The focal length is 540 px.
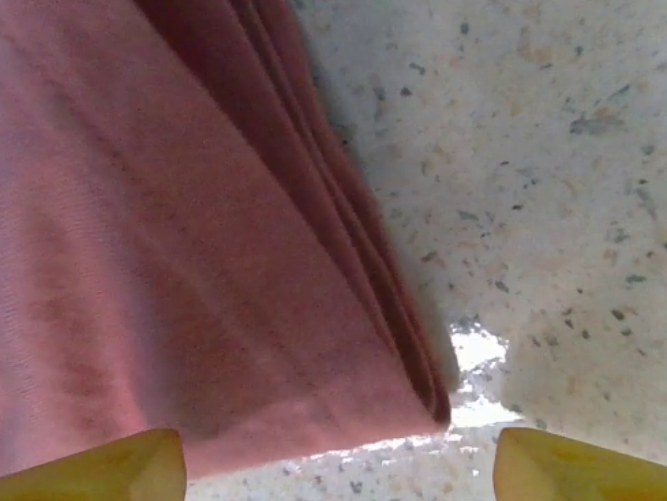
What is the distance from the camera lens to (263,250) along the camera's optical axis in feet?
0.308

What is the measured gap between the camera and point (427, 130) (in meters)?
0.089

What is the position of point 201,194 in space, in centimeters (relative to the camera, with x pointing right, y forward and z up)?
(-2.3, 9.3, 1.0)

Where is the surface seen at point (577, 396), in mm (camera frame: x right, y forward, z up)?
(44, 96, -26)

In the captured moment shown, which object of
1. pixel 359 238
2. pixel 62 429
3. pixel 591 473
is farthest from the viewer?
pixel 62 429

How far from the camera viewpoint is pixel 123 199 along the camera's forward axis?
0.095 m

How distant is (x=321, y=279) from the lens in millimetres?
94

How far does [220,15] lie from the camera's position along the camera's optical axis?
8.5 centimetres

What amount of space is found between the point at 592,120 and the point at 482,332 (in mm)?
40

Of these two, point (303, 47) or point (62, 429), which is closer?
point (303, 47)

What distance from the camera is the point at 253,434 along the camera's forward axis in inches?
4.12

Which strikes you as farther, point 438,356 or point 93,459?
point 438,356

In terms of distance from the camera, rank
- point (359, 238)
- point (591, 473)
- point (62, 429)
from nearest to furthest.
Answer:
point (591, 473) < point (359, 238) < point (62, 429)

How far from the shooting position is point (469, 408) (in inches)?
4.07

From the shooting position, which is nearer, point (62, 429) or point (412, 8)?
point (412, 8)

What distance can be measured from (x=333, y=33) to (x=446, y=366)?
0.064 meters

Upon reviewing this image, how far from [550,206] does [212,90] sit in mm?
58

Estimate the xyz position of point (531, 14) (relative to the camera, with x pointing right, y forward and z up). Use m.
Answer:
(0.029, 0.078, 0.035)

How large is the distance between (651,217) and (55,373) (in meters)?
0.115

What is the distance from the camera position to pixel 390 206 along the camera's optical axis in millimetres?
96

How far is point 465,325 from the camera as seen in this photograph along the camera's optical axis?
9.8 centimetres

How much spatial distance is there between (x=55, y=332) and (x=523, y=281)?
0.091m
